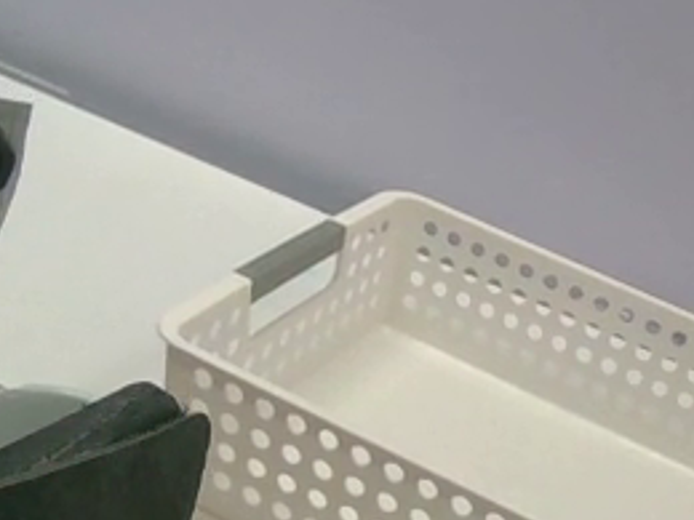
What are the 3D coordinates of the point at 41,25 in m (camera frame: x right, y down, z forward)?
(-0.217, -0.171, 0.893)

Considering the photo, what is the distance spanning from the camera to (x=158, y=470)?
5.55 inches

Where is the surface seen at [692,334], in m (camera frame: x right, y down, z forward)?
(0.179, 0.039, 0.574)

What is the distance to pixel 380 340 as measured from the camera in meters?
0.650

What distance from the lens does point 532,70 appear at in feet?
2.315

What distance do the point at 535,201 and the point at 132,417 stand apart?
62.0cm

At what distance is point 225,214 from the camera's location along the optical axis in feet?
2.479

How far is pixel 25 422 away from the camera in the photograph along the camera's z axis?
1.166 ft

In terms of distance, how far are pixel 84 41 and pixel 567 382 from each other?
18.11 inches

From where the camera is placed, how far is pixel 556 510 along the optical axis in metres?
0.546

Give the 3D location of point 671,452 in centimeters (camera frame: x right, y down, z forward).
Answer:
(17.4, 10.3, 59.6)

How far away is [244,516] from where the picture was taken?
497mm

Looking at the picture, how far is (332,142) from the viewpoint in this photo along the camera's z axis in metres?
0.800

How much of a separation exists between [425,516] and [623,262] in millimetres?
326

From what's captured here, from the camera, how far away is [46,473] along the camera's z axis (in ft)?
0.375
